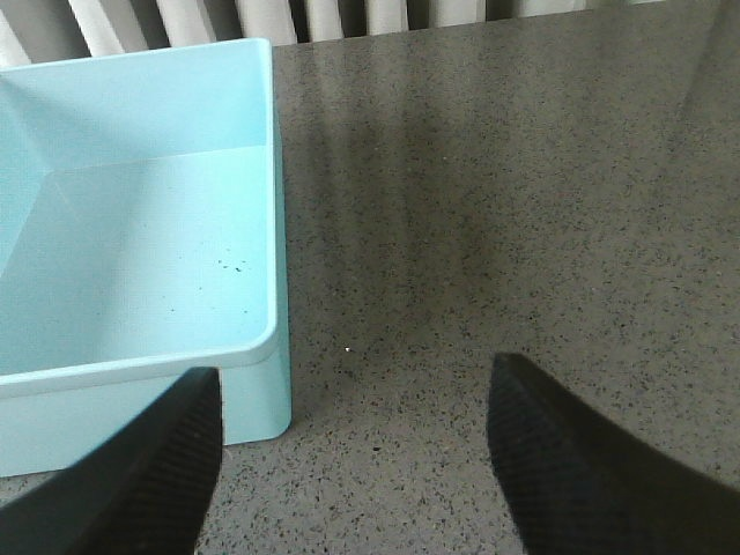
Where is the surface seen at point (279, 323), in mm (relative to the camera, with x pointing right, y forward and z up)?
(-45, 278, -35)

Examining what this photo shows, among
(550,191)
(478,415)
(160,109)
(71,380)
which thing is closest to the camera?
(71,380)

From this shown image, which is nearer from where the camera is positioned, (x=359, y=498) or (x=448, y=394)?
(x=359, y=498)

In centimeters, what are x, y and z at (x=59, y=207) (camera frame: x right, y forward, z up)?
(-26.7, 49.1, 3.8)

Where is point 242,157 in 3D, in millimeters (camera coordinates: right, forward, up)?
(-118, 523, 87)

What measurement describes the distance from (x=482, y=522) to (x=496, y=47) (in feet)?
1.669

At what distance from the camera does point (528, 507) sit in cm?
9.5

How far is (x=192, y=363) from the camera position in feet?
0.833

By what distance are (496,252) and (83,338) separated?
29.6 centimetres

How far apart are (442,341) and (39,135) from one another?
15.74 inches

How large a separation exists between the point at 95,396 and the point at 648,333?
12.55 inches

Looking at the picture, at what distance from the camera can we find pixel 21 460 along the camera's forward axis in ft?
1.007

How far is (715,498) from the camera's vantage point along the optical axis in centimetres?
6.8

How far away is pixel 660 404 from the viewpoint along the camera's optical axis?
1.078 ft

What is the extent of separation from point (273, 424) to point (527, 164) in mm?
309

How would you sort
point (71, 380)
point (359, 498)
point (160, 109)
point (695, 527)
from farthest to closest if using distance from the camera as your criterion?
point (160, 109) > point (359, 498) > point (71, 380) > point (695, 527)

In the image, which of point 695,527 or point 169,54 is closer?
point 695,527

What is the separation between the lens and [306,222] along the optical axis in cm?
45.9

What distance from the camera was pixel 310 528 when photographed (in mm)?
295

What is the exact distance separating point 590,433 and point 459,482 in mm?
242

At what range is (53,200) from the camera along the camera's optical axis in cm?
49.8

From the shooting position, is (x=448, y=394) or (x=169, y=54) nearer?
(x=448, y=394)

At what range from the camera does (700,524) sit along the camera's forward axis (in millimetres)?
64
